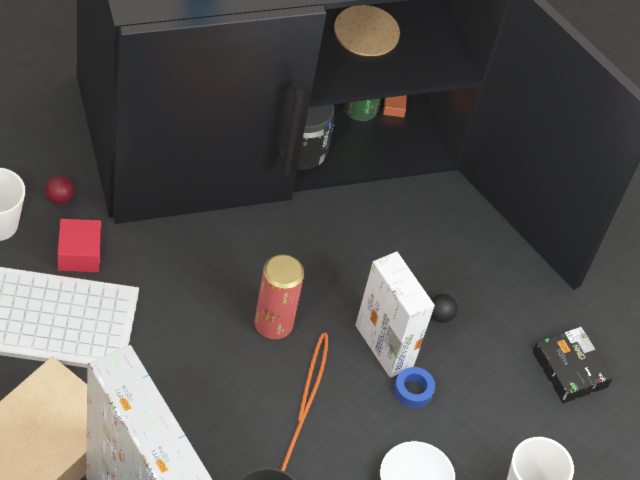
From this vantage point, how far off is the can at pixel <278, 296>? 6.7 ft
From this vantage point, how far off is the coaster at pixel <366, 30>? 7.2 ft
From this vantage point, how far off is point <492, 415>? 6.9 ft
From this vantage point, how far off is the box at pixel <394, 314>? 6.7 ft
